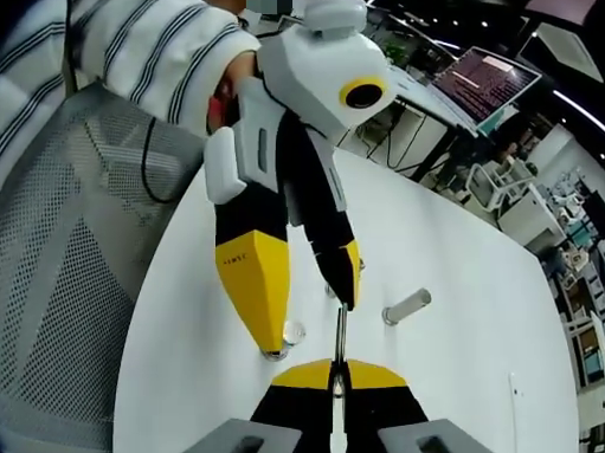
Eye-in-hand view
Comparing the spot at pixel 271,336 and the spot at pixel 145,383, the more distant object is the spot at pixel 145,383.
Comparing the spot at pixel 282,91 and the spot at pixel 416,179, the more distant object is the spot at pixel 416,179.
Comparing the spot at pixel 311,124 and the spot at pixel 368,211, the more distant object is the spot at pixel 368,211.
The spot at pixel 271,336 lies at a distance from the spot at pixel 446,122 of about 53.6 centimeters.
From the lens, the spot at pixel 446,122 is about 43.5 centimeters away.
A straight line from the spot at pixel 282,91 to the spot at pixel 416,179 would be 77.9 centimeters long.
